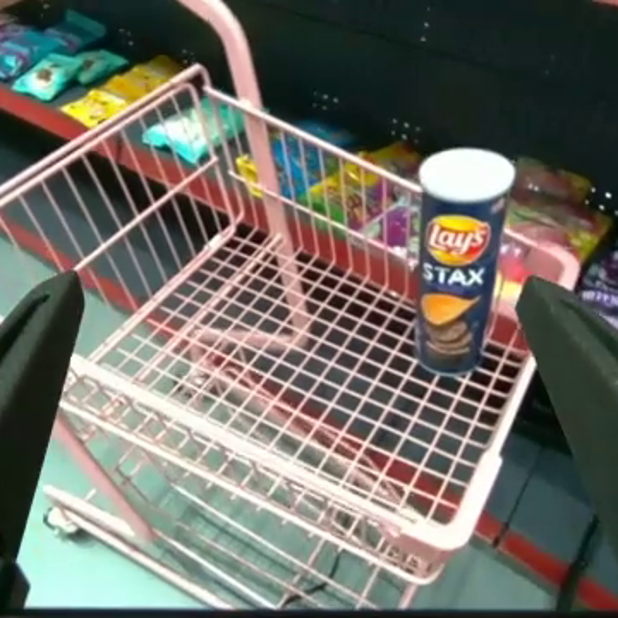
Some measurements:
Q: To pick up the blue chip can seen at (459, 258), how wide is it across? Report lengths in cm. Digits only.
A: 6.4
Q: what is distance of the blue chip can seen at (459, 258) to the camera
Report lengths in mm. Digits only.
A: 444
